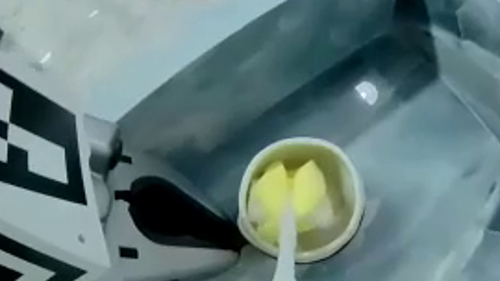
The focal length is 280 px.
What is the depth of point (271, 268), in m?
0.26
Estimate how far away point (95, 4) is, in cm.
152.1
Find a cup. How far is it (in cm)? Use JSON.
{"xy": [341, 224], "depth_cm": 19.5}
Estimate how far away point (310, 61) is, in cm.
27.0
